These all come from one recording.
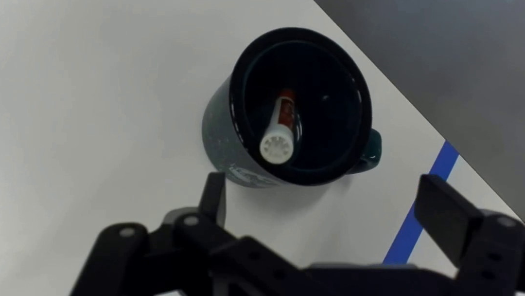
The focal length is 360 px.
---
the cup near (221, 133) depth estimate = 233mm.
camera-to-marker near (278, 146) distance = 197mm.
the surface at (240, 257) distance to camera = 90mm.
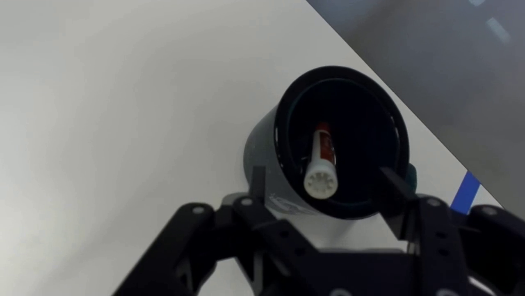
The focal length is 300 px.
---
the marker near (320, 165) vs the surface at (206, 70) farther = The surface at (206, 70).
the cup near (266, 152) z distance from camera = 196mm.
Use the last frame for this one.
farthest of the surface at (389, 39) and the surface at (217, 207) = The surface at (389, 39).
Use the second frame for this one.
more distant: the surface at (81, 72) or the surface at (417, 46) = The surface at (417, 46).
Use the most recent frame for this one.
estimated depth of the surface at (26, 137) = 215mm.
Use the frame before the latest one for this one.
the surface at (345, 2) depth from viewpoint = 1074mm.
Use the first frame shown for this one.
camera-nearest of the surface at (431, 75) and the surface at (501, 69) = The surface at (501, 69).
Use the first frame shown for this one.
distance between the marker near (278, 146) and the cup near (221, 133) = 51mm.
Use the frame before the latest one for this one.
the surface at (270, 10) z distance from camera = 337mm.
